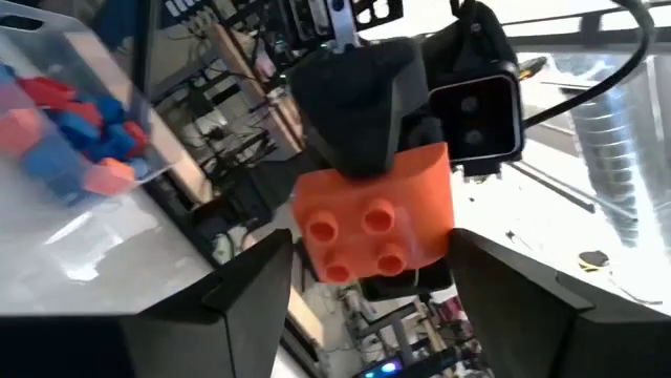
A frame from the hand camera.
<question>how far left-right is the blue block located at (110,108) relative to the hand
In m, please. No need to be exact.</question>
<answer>0.28 m to the left.</answer>
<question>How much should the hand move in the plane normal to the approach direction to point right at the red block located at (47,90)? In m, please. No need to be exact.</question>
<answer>0.30 m to the left, 0.03 m up.</answer>
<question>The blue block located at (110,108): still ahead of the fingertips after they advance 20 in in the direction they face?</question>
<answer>Nope.</answer>
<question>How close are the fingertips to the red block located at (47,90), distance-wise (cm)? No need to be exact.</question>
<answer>39 cm.</answer>
